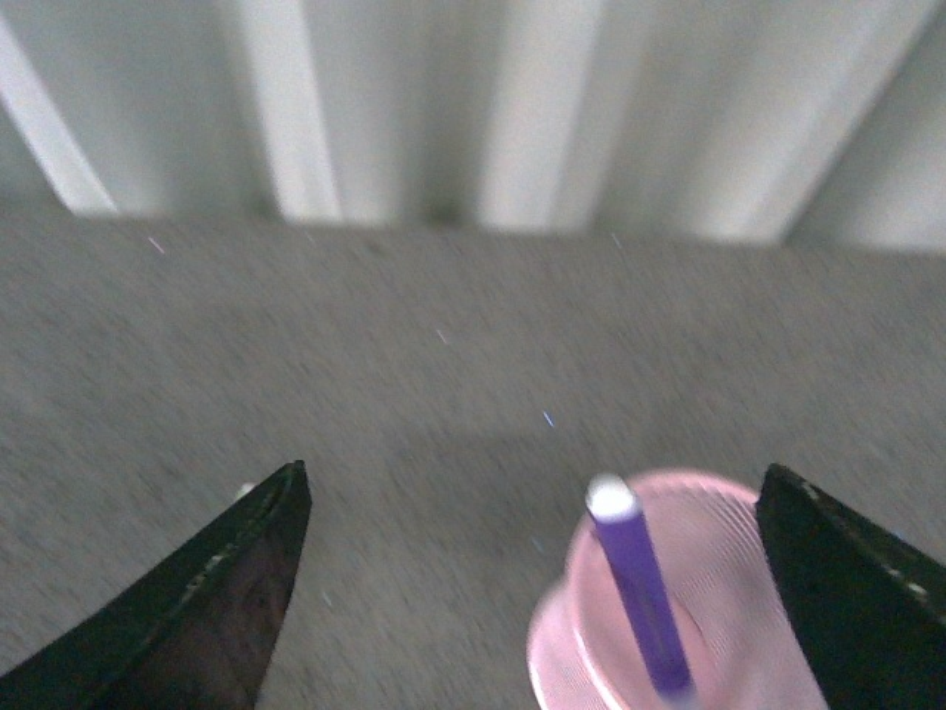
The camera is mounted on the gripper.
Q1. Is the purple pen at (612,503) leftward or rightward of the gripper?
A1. right

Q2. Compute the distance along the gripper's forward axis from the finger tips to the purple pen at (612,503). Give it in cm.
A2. 5.2

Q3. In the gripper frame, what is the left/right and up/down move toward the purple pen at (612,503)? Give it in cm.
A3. right by 3.2; down by 5.2

